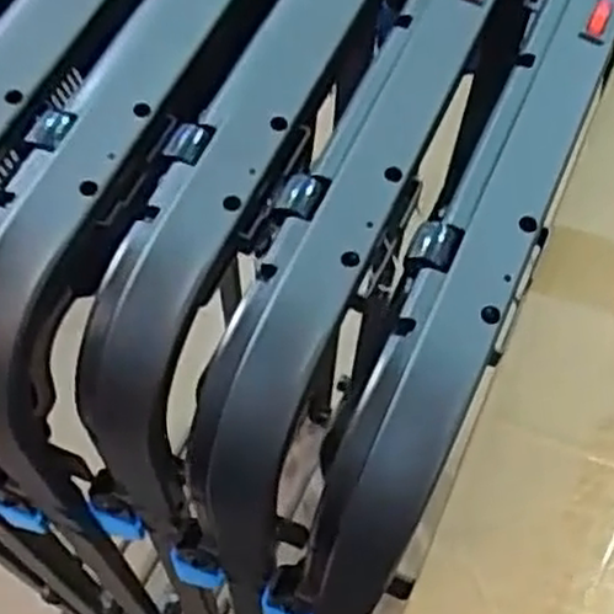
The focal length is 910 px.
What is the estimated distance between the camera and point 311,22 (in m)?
0.49

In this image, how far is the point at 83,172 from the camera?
0.45 m

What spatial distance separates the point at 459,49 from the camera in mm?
458

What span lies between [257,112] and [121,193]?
0.07 meters

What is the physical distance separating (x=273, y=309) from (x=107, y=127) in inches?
5.30

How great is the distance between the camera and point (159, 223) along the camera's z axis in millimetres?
434

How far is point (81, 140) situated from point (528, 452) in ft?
0.88

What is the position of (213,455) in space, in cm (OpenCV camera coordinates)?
(-4.2, 6.8, 41.6)

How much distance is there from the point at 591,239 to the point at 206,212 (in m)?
0.24

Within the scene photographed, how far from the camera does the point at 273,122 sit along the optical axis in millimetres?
454

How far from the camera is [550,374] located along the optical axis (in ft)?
1.59

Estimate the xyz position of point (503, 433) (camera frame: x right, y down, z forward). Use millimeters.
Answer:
(104, 67, 468)

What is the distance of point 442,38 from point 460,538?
24.8cm

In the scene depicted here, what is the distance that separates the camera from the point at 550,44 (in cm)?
45.0

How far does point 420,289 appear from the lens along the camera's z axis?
0.39 meters

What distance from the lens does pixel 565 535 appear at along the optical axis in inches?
17.15

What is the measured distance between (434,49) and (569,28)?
0.218ft

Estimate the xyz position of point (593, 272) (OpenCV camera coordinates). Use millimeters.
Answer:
(167, -21, 519)
